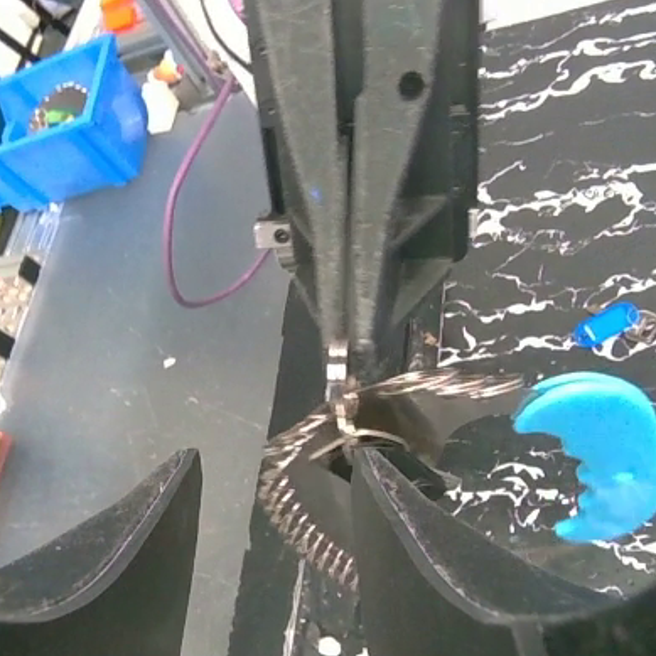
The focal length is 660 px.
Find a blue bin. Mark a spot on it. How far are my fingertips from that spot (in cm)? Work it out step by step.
Where the fingertips would meet: at (275, 465), depth ≈ 14.9 cm
Blue bin: at (73, 159), depth ≈ 82.4 cm
Ahead = object depth - fingertip depth = 82.4 - 14.9 = 67.5 cm
Right of the fingertips ≈ -26.0 cm
Down from the fingertips ≈ -29.3 cm
Straight-line distance = √(ahead² + right² + down²) = √(67.5² + (-26.0)² + (-29.3)²) = 78.0 cm
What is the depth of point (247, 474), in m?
0.592
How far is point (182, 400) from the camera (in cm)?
66.2
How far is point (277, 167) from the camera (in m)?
0.230
